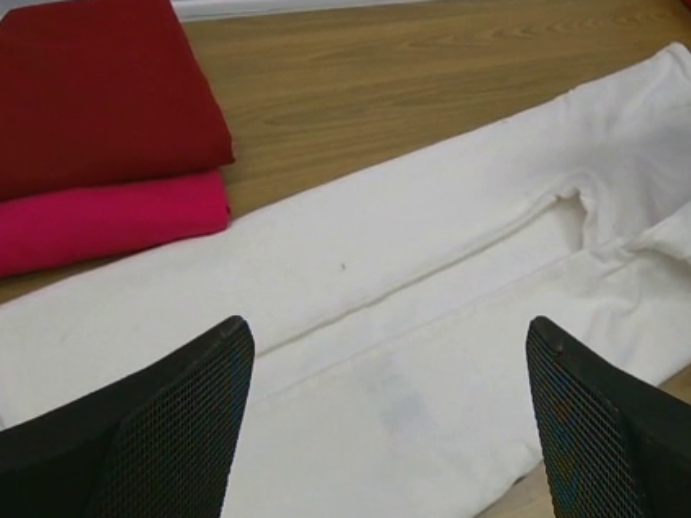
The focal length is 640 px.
[request] Need depth of pixel (35, 381) from the camera.
[reply] About 0.393 m.
[request] Tell me the distance between pixel (191, 10) and pixel (123, 273).
[reply] About 0.298 m.
[request] Pixel (191, 10) nearer to the lens than pixel (518, 353)? (yes/no)
[reply] No.
[request] How much distance separates the camera from pixel (376, 424)?
[reply] About 0.394 m.
[request] Length of the straight line joining pixel (518, 353) and pixel (317, 473)?
[reply] About 0.155 m.
[request] I'd like to know the distance between pixel (35, 381) and pixel (376, 424).
[reply] About 0.202 m.
